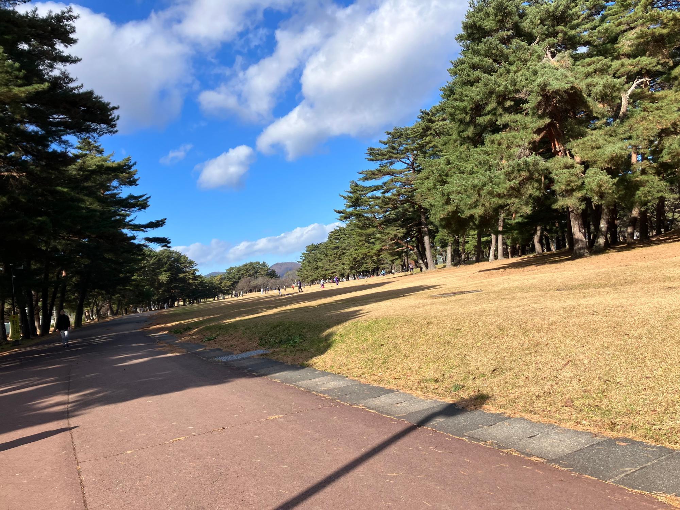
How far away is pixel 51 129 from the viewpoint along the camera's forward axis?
15984mm

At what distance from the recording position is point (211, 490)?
12.5ft

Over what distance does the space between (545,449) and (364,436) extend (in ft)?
6.42

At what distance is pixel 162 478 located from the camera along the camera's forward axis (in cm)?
413

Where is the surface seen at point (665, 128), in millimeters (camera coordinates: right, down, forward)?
(16410, -6394, 21078)

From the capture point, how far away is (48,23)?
50.4 ft

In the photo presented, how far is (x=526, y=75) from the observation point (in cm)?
2198

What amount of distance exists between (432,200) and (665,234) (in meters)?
18.2

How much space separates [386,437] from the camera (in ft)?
16.1

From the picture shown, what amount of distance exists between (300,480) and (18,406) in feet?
22.6

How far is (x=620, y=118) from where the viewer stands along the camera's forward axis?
23.2 metres

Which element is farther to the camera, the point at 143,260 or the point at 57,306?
the point at 143,260

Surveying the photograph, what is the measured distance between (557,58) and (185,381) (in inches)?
969

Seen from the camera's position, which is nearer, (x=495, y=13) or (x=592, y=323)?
(x=592, y=323)

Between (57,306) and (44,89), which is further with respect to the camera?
(57,306)

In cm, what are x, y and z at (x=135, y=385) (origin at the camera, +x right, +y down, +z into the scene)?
(-429, 275, 880)

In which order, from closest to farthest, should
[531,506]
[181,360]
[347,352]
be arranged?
[531,506] < [347,352] < [181,360]

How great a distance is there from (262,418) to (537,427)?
3577 mm

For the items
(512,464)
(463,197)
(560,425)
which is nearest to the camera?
(512,464)

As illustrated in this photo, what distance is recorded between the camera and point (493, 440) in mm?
4676

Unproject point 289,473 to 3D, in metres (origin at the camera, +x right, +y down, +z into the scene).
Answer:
(-0.49, 2.13, 4.08)

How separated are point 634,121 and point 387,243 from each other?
3395 centimetres

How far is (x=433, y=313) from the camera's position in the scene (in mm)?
11336
